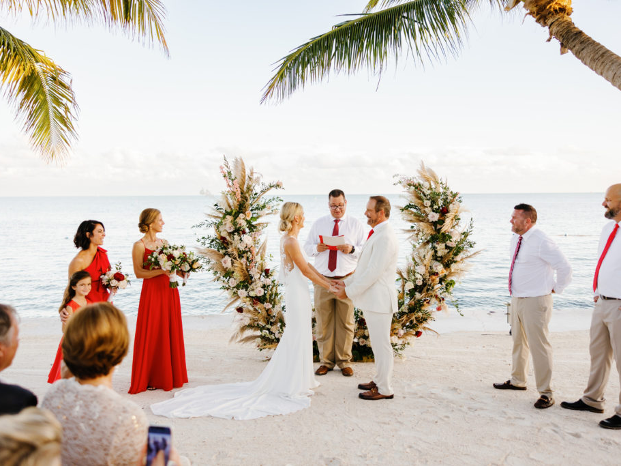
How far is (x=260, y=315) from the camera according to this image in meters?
7.49

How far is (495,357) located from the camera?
26.2ft

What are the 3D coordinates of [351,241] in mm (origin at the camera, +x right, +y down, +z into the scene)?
(641, 128, 7544)

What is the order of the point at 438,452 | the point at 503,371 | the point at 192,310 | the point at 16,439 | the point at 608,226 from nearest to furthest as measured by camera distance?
the point at 16,439
the point at 438,452
the point at 608,226
the point at 503,371
the point at 192,310

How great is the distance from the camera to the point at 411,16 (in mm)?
7873

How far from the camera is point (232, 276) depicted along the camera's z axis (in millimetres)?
7464

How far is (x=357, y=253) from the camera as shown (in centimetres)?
747

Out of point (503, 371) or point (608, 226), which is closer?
point (608, 226)

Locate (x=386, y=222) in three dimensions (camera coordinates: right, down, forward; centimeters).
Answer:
(98, -14, 616)

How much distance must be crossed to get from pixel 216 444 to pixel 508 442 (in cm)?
290

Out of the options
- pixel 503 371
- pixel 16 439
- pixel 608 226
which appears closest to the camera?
pixel 16 439

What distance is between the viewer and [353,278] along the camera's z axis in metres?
6.37

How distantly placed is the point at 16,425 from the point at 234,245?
5.78m

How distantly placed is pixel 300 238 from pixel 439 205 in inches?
1512

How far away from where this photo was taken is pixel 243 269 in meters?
7.36

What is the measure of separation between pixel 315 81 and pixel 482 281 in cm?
1791

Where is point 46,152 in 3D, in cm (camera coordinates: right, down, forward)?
(-435, -133, 808)

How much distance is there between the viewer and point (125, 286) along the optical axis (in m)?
6.35

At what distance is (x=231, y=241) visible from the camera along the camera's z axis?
7.35 m

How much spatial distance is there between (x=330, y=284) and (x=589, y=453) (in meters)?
3.55

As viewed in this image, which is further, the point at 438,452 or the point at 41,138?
the point at 41,138

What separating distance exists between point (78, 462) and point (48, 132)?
7.19m
